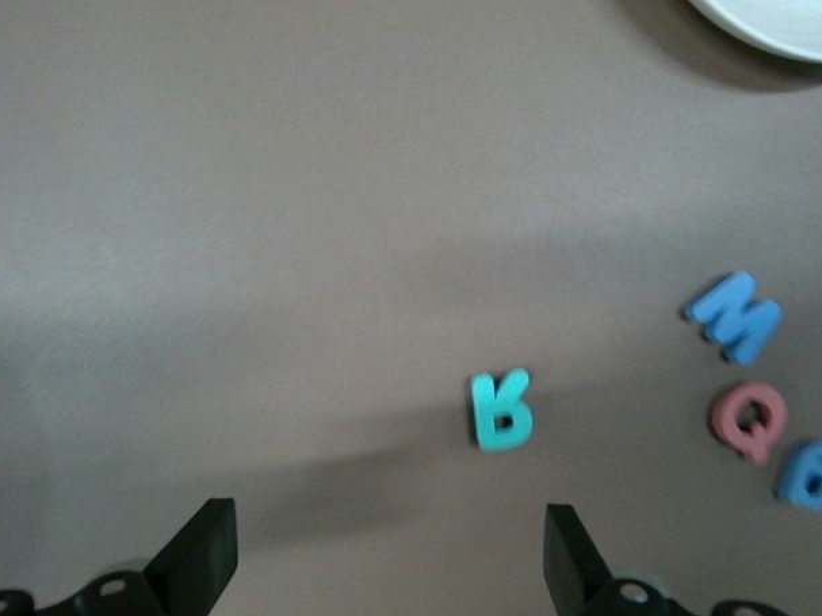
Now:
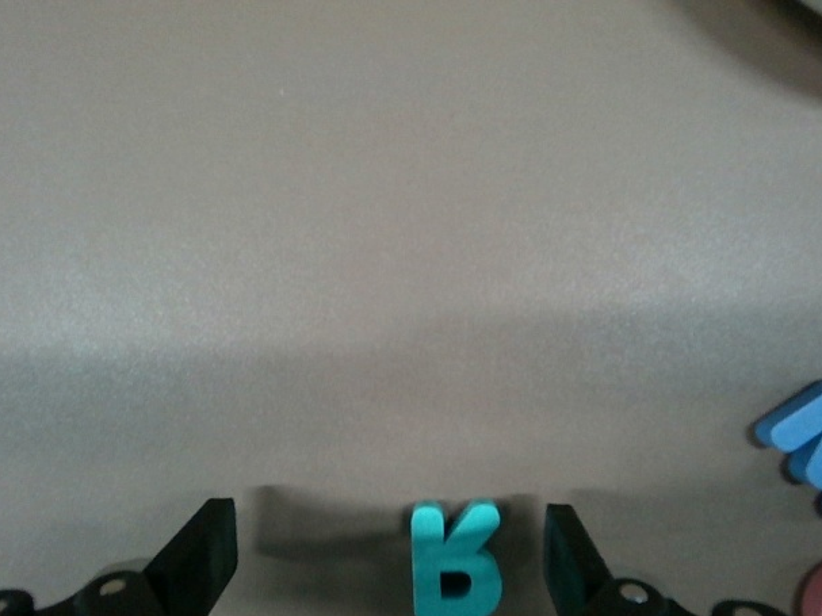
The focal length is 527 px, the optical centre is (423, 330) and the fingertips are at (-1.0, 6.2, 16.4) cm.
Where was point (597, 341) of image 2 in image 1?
[582, 258]
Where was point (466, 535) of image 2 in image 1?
[508, 391]
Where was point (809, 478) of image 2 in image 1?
[716, 337]
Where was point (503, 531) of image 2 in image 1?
[529, 388]
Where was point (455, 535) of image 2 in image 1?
[501, 391]
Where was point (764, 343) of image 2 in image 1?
[689, 252]
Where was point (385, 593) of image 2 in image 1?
[456, 435]
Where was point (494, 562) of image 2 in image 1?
[527, 407]
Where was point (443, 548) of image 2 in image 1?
[494, 401]
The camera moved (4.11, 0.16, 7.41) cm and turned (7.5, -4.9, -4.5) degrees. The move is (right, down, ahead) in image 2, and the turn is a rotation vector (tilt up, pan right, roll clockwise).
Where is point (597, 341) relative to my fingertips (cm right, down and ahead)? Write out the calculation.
In image 1: (582, 258)
Lens distortion: small
Corrected for the turn = (582, 258) rotated by (-7.5, 4.9, 4.5) degrees = (634, 341)
Shift in x = 634 - 597 = 37 px
Pixels from centre = 634 - 423 = 211 px
Depth = (focal length · move right - pixels from centre · move ahead) / shift = (527 · 4.11 - 211 · 7.41) / 37 = (2165.97 - 1563.51) / 37 = 602.46 / 37 = 16.3 cm
Right of the camera = (x - centre x) · depth / focal length = (597 - 423) · 16.3 / 527 = 5.4 cm
Down from the camera = (y - centre y) · depth / focal length = (341 - 330) · 16.3 / 527 = 0.3 cm
From the fingertips = (right, down, depth) - fingertips = (5.4, 0.3, 16.3) - (-1.0, 6.2, 16.4) = (6.4, -5.9, -0.1) cm
If I closed now, would that point be between the fingertips? no
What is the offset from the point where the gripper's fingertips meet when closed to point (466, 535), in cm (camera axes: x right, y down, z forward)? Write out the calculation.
In image 1: (508, 391)
Lens distortion: small
Corrected for the turn = (508, 391) rotated by (-7.5, 4.9, 4.5) degrees = (550, 473)
Shift in x = 550 - 466 = 84 px
Pixels from centre = 550 - 423 = 127 px
Depth = (focal length · move right - pixels from centre · move ahead) / shift = (527 · 4.11 - 127 · 7.41) / 84 = (2165.97 - 941.07) / 84 = 1224.9 / 84 = 14.6 cm
Right of the camera = (x - centre x) · depth / focal length = (466 - 423) · 14.6 / 527 = 1.2 cm
Down from the camera = (y - centre y) · depth / focal length = (535 - 330) · 14.6 / 527 = 5.7 cm
From the fingertips = (right, down, depth) - fingertips = (1.2, 5.7, 14.6) - (-1.0, 6.2, 16.4) = (2.2, -0.5, -1.8) cm
If I closed now, would that point be between the fingertips? maybe
